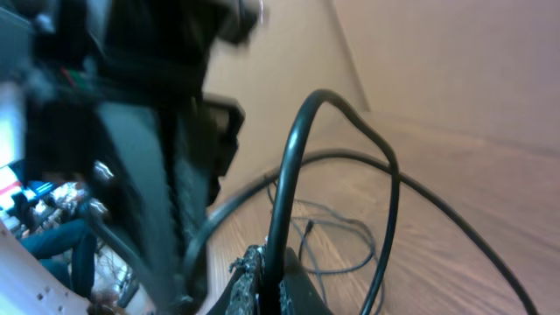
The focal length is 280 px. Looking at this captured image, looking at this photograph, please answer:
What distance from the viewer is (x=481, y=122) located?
0.57 metres

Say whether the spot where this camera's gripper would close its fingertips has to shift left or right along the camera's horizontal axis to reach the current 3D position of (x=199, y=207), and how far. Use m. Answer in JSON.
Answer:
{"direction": "left", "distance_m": 0.030}

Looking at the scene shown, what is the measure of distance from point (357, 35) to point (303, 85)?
0.23 m

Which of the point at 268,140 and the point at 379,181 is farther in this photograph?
the point at 268,140

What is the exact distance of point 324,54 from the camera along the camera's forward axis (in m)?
0.95

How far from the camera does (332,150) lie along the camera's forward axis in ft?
2.78

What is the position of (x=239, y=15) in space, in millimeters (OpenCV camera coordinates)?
(-15, -55, 110)

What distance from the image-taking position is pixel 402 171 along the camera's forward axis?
1.981ft

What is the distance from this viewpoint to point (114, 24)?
10.5 centimetres

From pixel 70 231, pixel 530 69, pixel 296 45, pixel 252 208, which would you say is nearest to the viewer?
pixel 530 69

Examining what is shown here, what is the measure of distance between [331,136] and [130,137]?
2.822 feet

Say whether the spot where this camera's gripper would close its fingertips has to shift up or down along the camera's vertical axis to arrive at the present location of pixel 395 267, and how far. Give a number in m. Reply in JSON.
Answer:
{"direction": "down", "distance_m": 0.129}

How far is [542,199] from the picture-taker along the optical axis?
396 millimetres

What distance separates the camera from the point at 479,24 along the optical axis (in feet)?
1.55

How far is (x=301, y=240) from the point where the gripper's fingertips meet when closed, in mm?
492

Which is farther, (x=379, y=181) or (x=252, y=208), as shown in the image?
(x=252, y=208)

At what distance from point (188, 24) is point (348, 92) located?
3.129 feet

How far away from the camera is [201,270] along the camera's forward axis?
9.7 cm

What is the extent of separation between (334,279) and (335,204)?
193mm

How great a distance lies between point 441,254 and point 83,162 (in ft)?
1.44

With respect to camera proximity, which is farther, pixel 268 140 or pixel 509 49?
pixel 268 140

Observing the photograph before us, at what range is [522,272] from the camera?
0.33 meters

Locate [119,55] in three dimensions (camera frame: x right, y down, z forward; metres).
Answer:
(-0.064, -0.040, 0.113)

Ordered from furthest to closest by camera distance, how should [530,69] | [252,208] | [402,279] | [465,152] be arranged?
[252,208] → [465,152] → [530,69] → [402,279]

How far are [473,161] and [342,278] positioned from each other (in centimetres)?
33.1

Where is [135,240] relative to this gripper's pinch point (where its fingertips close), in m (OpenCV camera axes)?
(-0.058, 0.000, 0.021)

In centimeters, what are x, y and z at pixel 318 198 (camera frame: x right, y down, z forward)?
(9.4, 9.9, 66.7)
